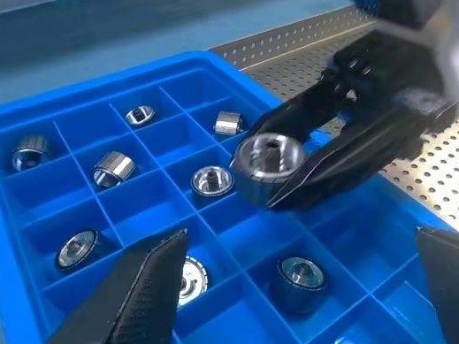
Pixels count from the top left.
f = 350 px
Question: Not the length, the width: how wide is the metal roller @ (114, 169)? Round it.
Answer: 3 centimeters.

